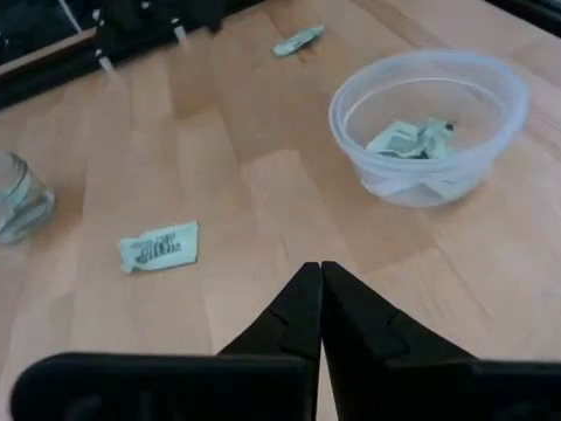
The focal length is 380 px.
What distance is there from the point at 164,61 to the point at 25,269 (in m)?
0.296

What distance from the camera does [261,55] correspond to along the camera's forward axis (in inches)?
16.30

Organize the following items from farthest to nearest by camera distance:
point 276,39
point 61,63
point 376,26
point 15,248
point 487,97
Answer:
1. point 61,63
2. point 276,39
3. point 376,26
4. point 15,248
5. point 487,97

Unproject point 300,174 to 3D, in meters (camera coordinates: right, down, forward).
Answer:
(0.015, -0.026, 0.282)

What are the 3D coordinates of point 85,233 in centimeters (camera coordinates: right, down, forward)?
(-15.7, 1.8, 30.1)

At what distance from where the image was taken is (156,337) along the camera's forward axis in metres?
0.224

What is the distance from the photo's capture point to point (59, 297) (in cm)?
26.4

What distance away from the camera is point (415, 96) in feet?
0.884

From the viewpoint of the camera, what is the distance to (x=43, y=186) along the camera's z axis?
1.074 ft

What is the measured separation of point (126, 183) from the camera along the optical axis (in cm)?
33.0

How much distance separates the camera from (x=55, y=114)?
0.453 meters

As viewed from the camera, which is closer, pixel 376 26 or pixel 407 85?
pixel 407 85

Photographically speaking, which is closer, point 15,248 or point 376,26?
point 15,248

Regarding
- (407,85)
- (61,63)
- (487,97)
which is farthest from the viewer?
(61,63)

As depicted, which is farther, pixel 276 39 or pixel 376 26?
pixel 276 39

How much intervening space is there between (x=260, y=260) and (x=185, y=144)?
156 mm

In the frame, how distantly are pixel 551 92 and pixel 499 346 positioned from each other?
19.8cm

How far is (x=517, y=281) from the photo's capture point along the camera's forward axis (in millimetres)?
194

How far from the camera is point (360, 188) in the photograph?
10.22 inches

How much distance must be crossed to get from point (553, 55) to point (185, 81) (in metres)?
0.343

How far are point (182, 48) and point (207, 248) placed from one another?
328 mm

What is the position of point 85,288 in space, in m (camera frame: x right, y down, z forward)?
(-0.138, 0.055, 0.263)

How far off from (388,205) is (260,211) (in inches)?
3.45
